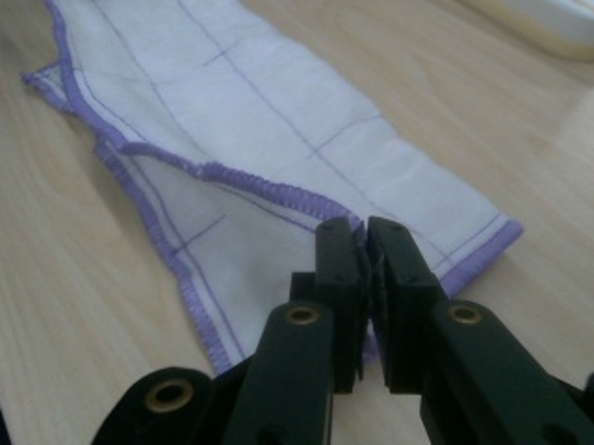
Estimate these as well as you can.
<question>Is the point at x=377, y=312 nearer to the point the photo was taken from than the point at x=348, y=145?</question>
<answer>Yes</answer>
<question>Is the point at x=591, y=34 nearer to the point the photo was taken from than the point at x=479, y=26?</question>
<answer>Yes</answer>
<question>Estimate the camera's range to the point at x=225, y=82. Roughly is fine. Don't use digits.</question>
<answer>Nine inches</answer>
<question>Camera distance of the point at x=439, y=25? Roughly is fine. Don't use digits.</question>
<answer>Ten inches</answer>
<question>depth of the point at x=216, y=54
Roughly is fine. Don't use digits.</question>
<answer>Nine inches</answer>
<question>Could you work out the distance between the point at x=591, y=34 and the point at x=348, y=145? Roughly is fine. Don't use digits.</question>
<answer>Six inches</answer>
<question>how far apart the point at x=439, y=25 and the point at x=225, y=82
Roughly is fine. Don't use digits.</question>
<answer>Six inches</answer>
